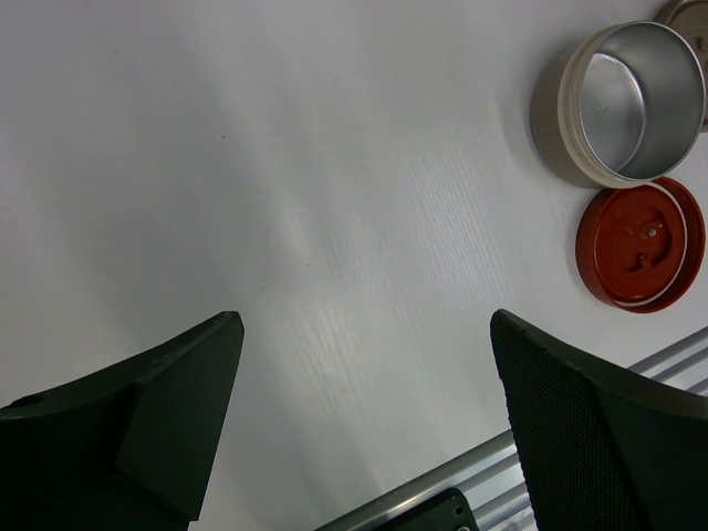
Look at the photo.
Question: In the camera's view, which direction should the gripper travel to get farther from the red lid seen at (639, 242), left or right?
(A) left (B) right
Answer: (A) left

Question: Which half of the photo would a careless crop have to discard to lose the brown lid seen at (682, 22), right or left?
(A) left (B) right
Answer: (B) right

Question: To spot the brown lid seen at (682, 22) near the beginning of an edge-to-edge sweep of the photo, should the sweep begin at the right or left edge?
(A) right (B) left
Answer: (A) right

